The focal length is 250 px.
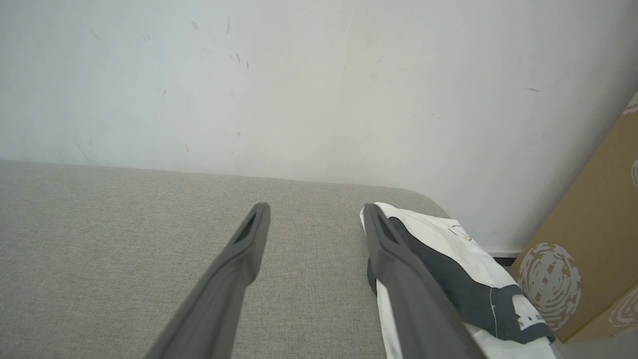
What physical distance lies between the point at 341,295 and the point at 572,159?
751 mm

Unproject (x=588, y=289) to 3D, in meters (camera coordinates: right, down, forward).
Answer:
(0.657, 0.268, 0.554)

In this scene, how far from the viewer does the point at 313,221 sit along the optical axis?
367 millimetres

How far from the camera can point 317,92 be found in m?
0.524

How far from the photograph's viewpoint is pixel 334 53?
482 mm

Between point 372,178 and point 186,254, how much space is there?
0.475m

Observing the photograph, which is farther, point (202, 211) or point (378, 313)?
point (202, 211)

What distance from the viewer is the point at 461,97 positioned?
528 millimetres

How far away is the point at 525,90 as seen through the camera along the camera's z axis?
0.514 meters

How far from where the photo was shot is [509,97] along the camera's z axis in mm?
524

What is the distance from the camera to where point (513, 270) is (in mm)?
764

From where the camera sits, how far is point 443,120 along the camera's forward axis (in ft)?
1.828

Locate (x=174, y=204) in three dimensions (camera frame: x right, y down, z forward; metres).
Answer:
(-0.209, 0.038, 0.360)

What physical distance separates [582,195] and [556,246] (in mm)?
159

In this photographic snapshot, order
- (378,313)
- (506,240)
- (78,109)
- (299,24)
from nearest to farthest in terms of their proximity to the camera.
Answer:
(378,313), (299,24), (78,109), (506,240)

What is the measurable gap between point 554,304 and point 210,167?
0.976 m

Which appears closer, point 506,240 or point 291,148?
point 291,148
